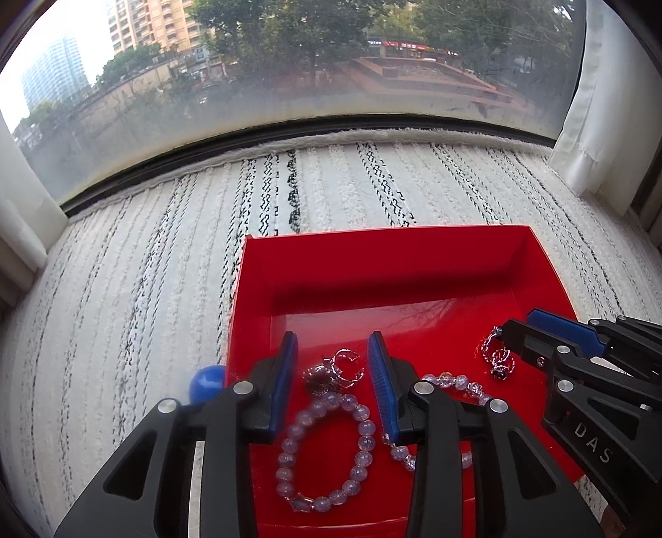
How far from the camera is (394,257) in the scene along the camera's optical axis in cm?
16.7

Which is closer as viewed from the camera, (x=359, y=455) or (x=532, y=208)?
(x=359, y=455)

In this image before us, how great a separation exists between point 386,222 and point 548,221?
0.218 meters

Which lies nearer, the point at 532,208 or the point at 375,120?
the point at 532,208

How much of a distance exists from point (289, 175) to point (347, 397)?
0.788 feet

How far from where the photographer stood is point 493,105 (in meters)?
0.308

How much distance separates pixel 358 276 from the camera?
0.177 metres

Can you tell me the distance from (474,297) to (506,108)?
1.268ft

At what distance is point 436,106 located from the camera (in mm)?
317

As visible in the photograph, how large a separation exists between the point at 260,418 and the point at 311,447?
83 mm

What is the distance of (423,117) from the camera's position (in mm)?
324

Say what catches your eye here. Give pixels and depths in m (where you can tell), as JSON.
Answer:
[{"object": "small blue ball", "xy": [207, 384], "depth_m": 0.106}, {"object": "window", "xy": [288, 80]}, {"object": "purple bead bracelet", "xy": [325, 441]}, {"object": "red tray", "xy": [388, 264], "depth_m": 0.171}, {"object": "clear bead strand", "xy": [456, 384]}]

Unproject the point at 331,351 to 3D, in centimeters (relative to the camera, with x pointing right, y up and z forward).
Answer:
(0.0, -5.3, 16.1)

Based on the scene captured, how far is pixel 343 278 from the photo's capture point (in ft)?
0.584

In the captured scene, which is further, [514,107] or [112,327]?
[514,107]

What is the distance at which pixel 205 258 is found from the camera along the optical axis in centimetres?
21.3

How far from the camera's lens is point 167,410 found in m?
0.060

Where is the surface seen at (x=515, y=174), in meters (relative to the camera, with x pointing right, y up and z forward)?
(0.271, 0.141, 0.291)
